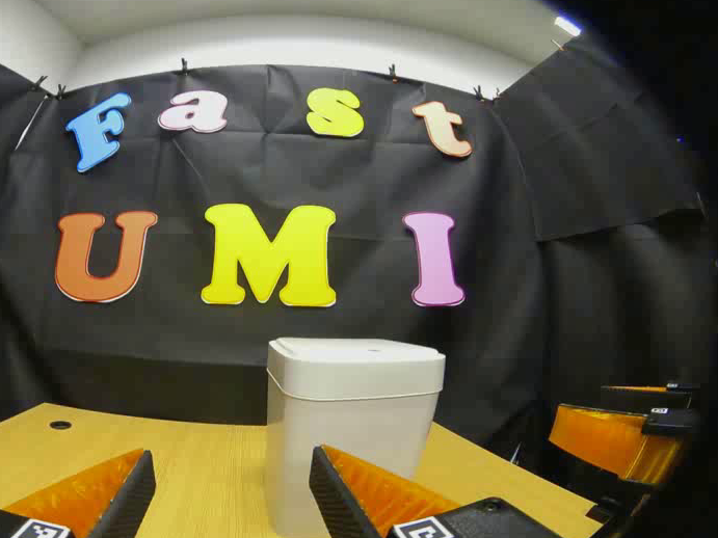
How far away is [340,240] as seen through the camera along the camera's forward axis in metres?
0.877

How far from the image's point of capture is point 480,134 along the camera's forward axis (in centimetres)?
104.0

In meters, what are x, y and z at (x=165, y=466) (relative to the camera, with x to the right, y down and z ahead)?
(-0.288, 0.367, 0.377)

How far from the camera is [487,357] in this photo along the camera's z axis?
0.902m

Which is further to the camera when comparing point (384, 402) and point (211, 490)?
point (211, 490)

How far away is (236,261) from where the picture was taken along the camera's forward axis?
2.514 ft

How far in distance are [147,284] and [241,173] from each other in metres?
0.419

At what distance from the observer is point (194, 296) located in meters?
0.706

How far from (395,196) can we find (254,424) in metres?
0.800

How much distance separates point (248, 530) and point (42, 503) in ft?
1.171

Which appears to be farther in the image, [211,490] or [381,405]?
[211,490]

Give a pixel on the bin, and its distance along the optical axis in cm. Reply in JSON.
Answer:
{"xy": [351, 434], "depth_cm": 28.8}

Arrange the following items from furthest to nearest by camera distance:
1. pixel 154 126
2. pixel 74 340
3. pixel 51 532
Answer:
pixel 154 126 → pixel 74 340 → pixel 51 532

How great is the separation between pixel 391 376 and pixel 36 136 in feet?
4.119

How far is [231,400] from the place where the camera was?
658mm

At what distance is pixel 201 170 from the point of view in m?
0.793

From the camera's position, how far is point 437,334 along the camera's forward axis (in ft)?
3.033

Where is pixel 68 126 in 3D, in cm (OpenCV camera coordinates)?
(-84.8, -60.1, 67.5)
